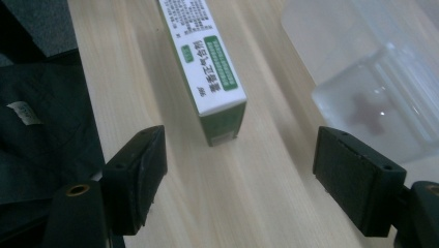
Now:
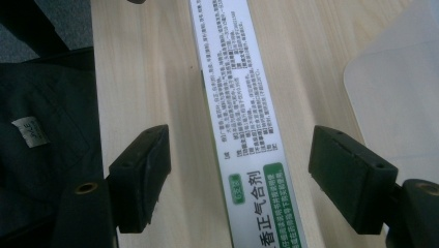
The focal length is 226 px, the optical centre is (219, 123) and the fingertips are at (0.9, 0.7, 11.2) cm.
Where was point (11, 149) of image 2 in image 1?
[9, 126]
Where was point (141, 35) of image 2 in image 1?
[112, 11]
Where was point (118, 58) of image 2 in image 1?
[95, 30]
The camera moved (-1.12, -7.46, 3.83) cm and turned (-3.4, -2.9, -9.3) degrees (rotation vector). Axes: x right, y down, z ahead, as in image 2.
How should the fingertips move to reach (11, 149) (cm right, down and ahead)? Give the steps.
In image 1: (9, 126)
Lens distortion: small
Without the rotation = (9, 126) rotated by (3.4, 2.9, 9.3) degrees = (32, 81)
Parallax in y = 81 - 149 = -68 px
Pixels from centre = 81 - 123 = -42 px
Depth = (focal length * move down - pixels from centre * move ahead) / parallax = (226 * (-7.46) - (-42) * 3.83) / (-68) = (-1685.96 - (-160.86)) / (-68) = -1525.1 / (-68) = 22.4 cm
Right of the camera: about -20.8 cm
Down from the camera: about 2.6 cm
From the fingertips = (right, down, depth) - fingertips = (-20.8, 2.6, 22.4) - (0.9, 0.7, 11.2) = (-21.7, 1.9, 11.2) cm
Between the fingers? no
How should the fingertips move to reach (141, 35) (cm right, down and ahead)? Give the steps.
In image 1: (112, 11)
Lens distortion: small
Without the rotation = (112, 11) rotated by (3.4, 2.9, 9.3) degrees = (143, -19)
Parallax in y = -19 - 35 = -54 px
Pixels from centre = -19 - 123 = -142 px
Depth = (focal length * move down - pixels from centre * move ahead) / parallax = (226 * (-7.46) - (-142) * 3.83) / (-54) = (-1685.96 - (-543.86)) / (-54) = -1142.1 / (-54) = 21.1 cm
Right of the camera = (x - centre x) * depth / focal length = (141 - 219) * 21.1 / 226 = -7.3 cm
Down from the camera = (y - centre y) * depth / focal length = (35 - 123) * 21.1 / 226 = -8.2 cm
From the fingertips = (right, down, depth) - fingertips = (-7.3, -8.2, 21.1) - (0.9, 0.7, 11.2) = (-8.2, -8.9, 9.9) cm
Between the fingers? no
